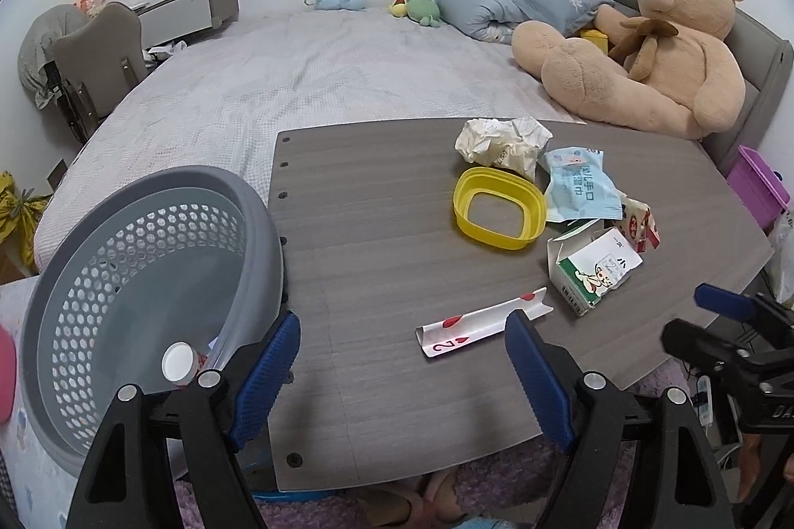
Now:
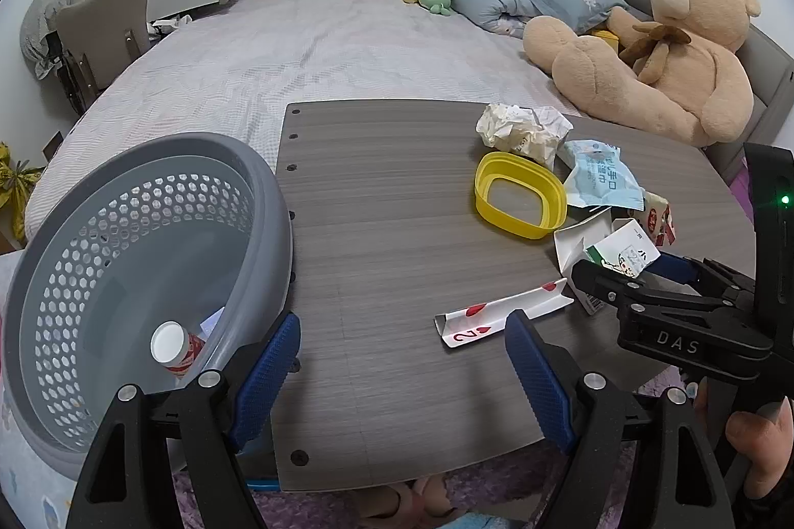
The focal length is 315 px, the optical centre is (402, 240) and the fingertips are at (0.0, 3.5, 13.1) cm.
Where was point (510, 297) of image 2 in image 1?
[489, 308]
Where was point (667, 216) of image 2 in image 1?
[647, 222]
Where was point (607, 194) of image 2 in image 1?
[584, 206]
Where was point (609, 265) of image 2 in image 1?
[584, 275]
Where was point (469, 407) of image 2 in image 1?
[448, 412]
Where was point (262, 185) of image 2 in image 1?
[253, 216]
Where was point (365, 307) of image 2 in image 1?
[351, 323]
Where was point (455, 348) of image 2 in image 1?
[434, 358]
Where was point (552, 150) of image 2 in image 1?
[532, 161]
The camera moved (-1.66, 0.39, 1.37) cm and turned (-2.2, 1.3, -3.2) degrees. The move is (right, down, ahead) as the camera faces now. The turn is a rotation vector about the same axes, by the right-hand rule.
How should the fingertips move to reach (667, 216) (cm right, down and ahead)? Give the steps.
In image 1: (647, 222)
Lens distortion: too large to triangulate
Depth by eye ~ 17.7 cm
Right of the camera ~ 20.3 cm
Down from the camera ~ -1.8 cm
Offset = (right, down, depth) - fingertips = (20.3, -1.8, 17.7) - (0.0, 3.5, 13.1) = (20.3, -5.3, 4.6) cm
Would the fingertips close on that exact spot? no
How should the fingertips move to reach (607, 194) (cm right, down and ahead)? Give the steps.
In image 1: (584, 206)
Lens distortion: too large to triangulate
Depth by eye ~ 20.7 cm
Right of the camera ~ 16.1 cm
Down from the camera ~ -3.6 cm
Offset = (right, down, depth) - fingertips = (16.1, -3.6, 20.7) - (0.0, 3.5, 13.1) = (16.1, -7.1, 7.6) cm
Would the fingertips close on that exact spot? no
